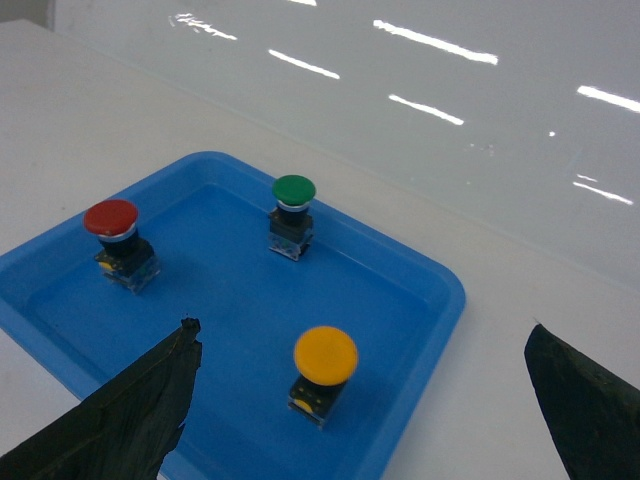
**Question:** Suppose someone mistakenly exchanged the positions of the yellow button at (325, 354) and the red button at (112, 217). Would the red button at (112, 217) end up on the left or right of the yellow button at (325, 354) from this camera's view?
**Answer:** right

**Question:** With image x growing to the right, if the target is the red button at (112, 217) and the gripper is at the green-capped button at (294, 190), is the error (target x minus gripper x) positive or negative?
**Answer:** negative

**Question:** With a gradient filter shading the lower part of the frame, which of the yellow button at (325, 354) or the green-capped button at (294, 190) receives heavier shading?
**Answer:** the yellow button

